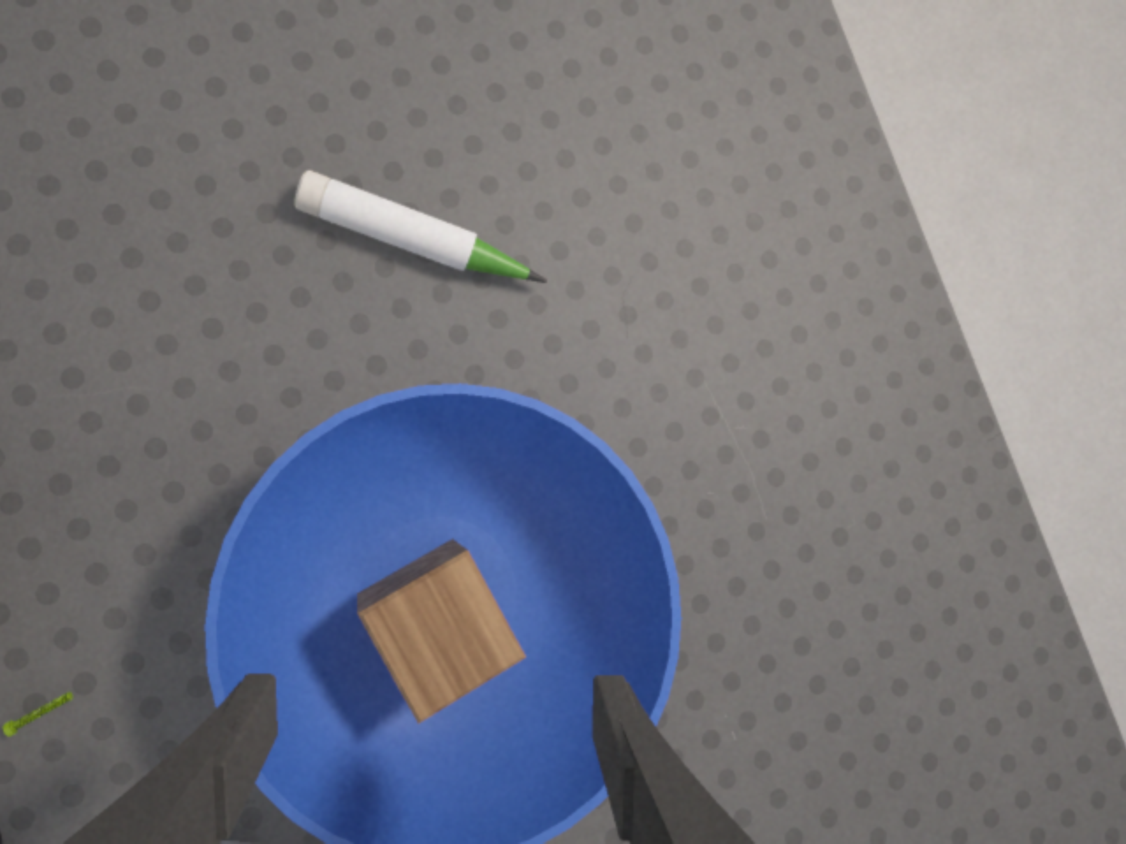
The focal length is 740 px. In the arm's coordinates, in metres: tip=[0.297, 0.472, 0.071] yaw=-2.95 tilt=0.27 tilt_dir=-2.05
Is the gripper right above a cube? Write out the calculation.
Cube: pixel (438, 628)
Where the gripper would land: (416, 652)
Offset right in the picture ≈ 0.006 m
Offset up in the picture ≈ 0.007 m
Picture right, in the arm's axes = (cos(yaw), sin(yaw)) = (cos(-2.95), sin(-2.95)) = (-0.982, -0.190)
Picture up, in the arm's axes = (-sin(yaw), cos(yaw)) = (0.190, -0.982)
Move = offset right × picture right + offset up × picture up = 0.006 × (-0.982, -0.190) + 0.007 × (0.190, -0.982) = (-0.005, -0.008) m
Target = tip + move = (0.297, 0.472) + (-0.005, -0.008) = (0.292, 0.464) m
Distance to move = √((-0.005)² + (-0.008)²) = 0.009 m
Lined up (within 0.02 m)? 0.009 < 0.02, so yes
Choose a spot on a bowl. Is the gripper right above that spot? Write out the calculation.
Bowl: pixel (541, 567)
Where the gripper would land: (416, 652)
Offset right in the picture ≈ 0.049 m
Offset up in the picture ≈ 0.019 m
Picture right, in the arm's axes = (cos(yaw), sin(yaw)) = (cos(-2.95), sin(-2.95)) = (-0.982, -0.190)
Picture up, in the arm's axes = (-sin(yaw), cos(yaw)) = (0.190, -0.982)
Move = offset right × picture right + offset up × picture up = 0.049 × (-0.982, -0.190) + 0.019 × (0.190, -0.982) = (-0.045, -0.028) m
Target = tip + move = (0.297, 0.472) + (-0.045, -0.028) = (0.252, 0.444) m
Distance to move = √((-0.045)² + (-0.028)²) = 0.053 m
Lined up (within 0.02 m)? 0.053 ≥ 0.02, so no
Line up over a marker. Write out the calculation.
Marker: pixel (403, 227)
Where the gripper would land: (416, 652)
Offset right in the picture ≈ -0.003 m
Offset up in the picture ≈ 0.141 m
Picture right, in the arm's axes = (cos(yaw), sin(yaw)) = (cos(-2.95), sin(-2.95)) = (-0.982, -0.190)
Picture up, in the arm's axes = (-sin(yaw), cos(yaw)) = (0.190, -0.982)
Move = offset right × picture right + offset up × picture up = -0.003 × (-0.982, -0.190) + 0.141 × (0.190, -0.982) = (0.030, -0.138) m
Target = tip + move = (0.297, 0.472) + (0.030, -0.138) = (0.327, 0.334) m
Distance to move = √(0.030² + (-0.138)²) = 0.141 m
Lined up to begin with (within 0.02 m)? 0.141 ≥ 0.02, so no
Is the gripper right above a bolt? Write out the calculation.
Bolt: pixel (37, 713)
Where the gripper would land: (416, 652)
Offset right in the picture ≈ -0.121 m
Offset up in the picture ≈ -0.024 m
Picture right, in the arm's axes = (cos(yaw), sin(yaw)) = (cos(-2.95), sin(-2.95)) = (-0.982, -0.190)
Picture up, in the arm's axes = (-sin(yaw), cos(yaw)) = (0.190, -0.982)
Move = offset right × picture right + offset up × picture up = -0.121 × (-0.982, -0.190) + (-0.024) × (0.190, -0.982) = (0.114, 0.047) m
Target = tip + move = (0.297, 0.472) + (0.114, 0.047) = (0.411, 0.519) m
Distance to move = √(0.114² + 0.047²) = 0.123 m
Lined up (within 0.02 m)? 0.123 ≥ 0.02, so no
